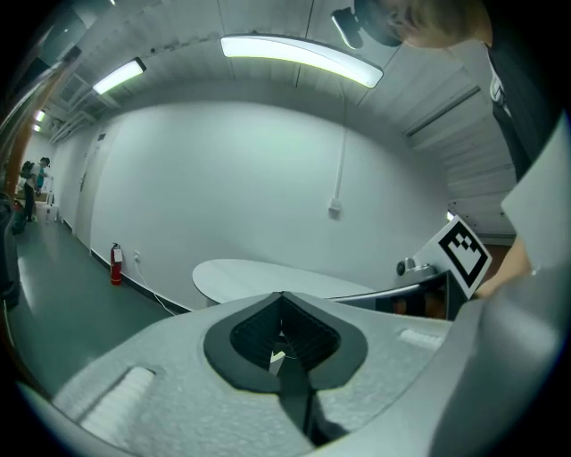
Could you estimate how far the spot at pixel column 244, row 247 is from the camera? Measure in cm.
103.2cm
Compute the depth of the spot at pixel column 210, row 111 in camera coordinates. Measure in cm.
100.8cm
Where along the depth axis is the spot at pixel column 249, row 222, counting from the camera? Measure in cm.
103.4cm
